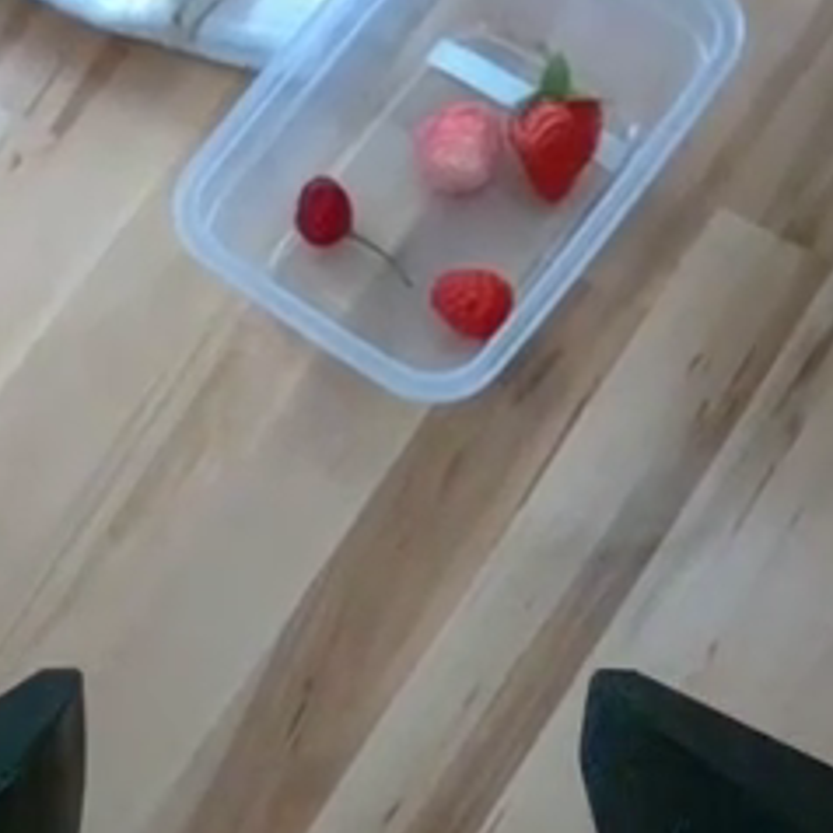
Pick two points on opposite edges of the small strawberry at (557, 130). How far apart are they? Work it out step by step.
True span: about 3.0 cm
Edge pixels: (522, 109), (594, 152)
Span in pixels = sqrt((594 - 522)^2 + (152 - 109)^2) = 84 px
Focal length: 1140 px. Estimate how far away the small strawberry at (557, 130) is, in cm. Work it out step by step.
Depth = focal length * true span / span in pixels = 1140 * 3.0 / 84 = 40.7 cm
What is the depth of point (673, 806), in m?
0.09
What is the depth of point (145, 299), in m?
0.42
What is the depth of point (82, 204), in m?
0.43
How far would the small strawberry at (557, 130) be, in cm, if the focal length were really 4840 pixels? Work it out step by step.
Depth = focal length * true span / span in pixels = 4840 * 3.0 / 84 = 172.9 cm
